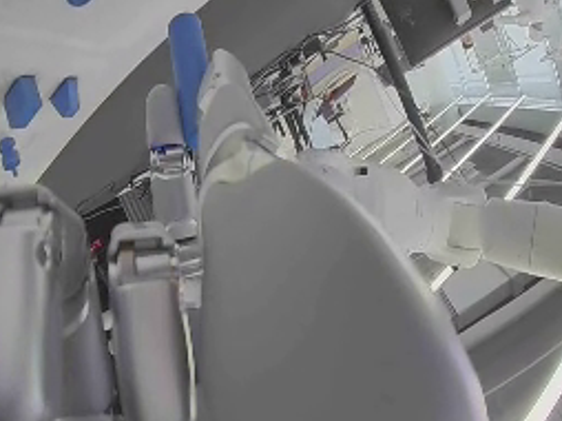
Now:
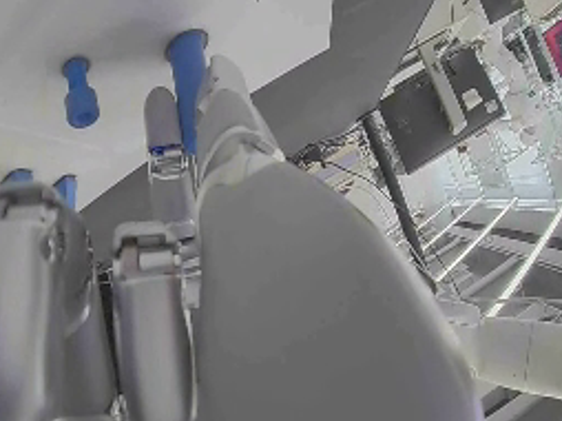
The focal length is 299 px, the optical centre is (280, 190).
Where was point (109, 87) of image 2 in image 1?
out of view
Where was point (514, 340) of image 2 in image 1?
[519, 221]
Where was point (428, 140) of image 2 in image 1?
[431, 31]
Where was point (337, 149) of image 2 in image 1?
[338, 39]
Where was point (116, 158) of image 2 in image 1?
[115, 55]
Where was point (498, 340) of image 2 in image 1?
[503, 221]
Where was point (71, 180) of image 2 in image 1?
[73, 83]
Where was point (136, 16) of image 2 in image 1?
out of view
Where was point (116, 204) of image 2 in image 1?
[120, 110]
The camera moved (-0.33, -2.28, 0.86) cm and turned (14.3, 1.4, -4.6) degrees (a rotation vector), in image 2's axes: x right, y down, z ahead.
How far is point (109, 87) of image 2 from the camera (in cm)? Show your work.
Match in image 1: out of view, so can't triangulate
Estimated depth ≈ 12.6 cm
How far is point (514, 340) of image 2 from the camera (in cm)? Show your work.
Match in image 1: (519, 221)
Lens distortion: too large to triangulate
Estimated depth ≈ 32.8 cm
